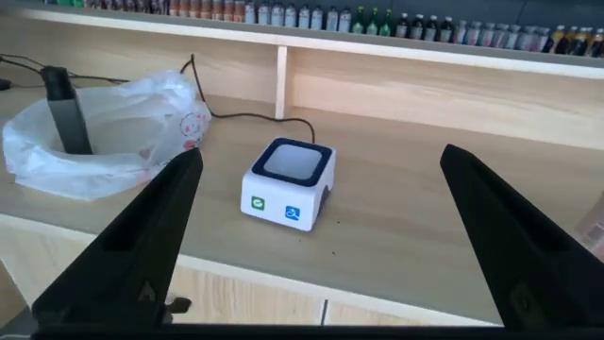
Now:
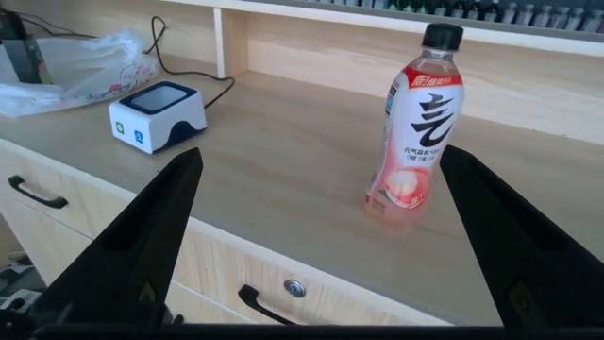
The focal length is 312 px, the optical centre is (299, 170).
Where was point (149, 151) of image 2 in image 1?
[306, 228]
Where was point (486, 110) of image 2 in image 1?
[544, 133]
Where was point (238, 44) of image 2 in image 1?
[290, 81]
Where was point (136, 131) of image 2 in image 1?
[289, 207]
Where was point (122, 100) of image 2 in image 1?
[253, 169]
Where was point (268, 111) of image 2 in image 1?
[362, 156]
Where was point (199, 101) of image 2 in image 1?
[332, 160]
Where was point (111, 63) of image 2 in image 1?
[150, 112]
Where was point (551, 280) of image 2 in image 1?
on the gripper
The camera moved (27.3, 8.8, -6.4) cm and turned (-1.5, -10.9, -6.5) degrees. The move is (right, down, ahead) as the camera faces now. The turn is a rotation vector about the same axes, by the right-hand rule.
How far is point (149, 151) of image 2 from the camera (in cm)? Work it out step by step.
Match in image 1: (306, 228)
Lens distortion: small
Corrected for the turn = (306, 228) rotated by (1.5, 10.9, 6.5) degrees = (360, 225)
Disparity in x = 360 - 149 = 211 px
Pixels from centre = 360 - 299 = 61 px
Depth = (focal length * move right - pixels from centre * move ahead) / disparity = (312 * 27.3 - 61 * (-6.4)) / 211 = (8517.6 - (-390.4)) / 211 = 8908 / 211 = 42.2 cm
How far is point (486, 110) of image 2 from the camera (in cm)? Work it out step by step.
Match in image 1: (544, 133)
Lens distortion: small
Corrected for the turn = (544, 133) rotated by (1.5, 10.9, 6.5) degrees = (663, 154)
Disparity in x = 663 - 486 = 177 px
Pixels from centre = 663 - 299 = 364 px
Depth = (focal length * move right - pixels from centre * move ahead) / disparity = (312 * 27.3 - 364 * (-6.4)) / 177 = (8517.6 - (-2329.6)) / 177 = 10847.2 / 177 = 61.3 cm
